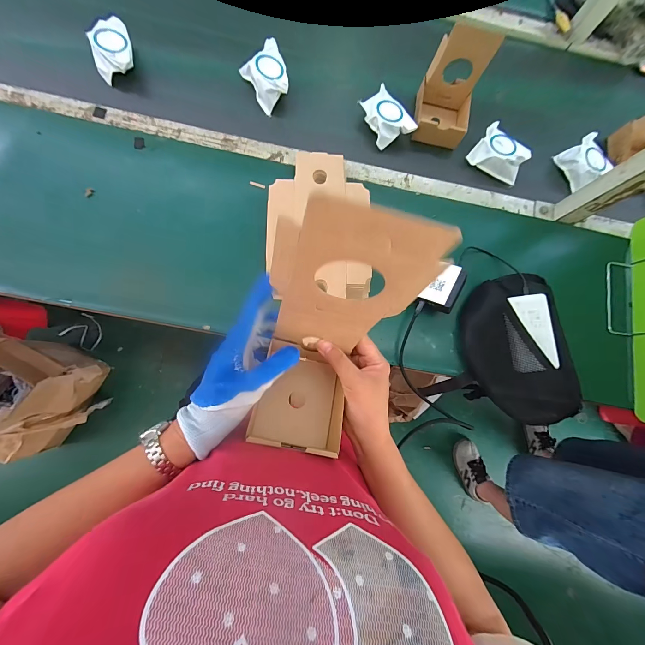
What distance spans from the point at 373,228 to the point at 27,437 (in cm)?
131.7

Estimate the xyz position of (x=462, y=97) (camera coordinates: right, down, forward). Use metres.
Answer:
(0.287, -0.464, 0.625)

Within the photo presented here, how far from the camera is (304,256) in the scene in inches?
8.15

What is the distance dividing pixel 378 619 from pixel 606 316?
28.77 inches

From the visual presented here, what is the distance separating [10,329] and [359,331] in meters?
1.375

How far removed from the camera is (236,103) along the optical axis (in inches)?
24.79

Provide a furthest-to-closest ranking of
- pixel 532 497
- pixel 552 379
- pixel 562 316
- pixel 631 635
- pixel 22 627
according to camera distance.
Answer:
pixel 631 635 → pixel 532 497 → pixel 562 316 → pixel 552 379 → pixel 22 627

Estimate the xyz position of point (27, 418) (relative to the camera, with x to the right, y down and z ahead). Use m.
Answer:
(-0.912, 0.296, 0.940)

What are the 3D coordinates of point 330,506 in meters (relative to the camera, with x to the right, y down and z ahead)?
(0.006, 0.146, 0.242)

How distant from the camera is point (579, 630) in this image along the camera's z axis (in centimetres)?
109.4

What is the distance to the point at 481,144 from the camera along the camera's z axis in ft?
2.063

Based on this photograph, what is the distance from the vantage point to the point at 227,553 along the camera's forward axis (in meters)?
0.182

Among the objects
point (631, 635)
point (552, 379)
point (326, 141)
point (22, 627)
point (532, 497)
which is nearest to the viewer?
point (22, 627)

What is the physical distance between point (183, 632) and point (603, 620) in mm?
1943

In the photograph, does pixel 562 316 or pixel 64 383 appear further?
pixel 64 383

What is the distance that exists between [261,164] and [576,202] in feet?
2.032

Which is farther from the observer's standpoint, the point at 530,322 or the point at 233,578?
the point at 530,322

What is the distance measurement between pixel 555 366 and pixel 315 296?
50.4cm

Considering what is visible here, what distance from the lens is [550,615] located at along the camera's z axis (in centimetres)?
113.6

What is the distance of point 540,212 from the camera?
640 millimetres

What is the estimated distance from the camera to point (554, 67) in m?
0.877

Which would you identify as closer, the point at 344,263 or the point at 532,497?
the point at 344,263

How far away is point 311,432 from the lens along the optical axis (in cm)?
36.3
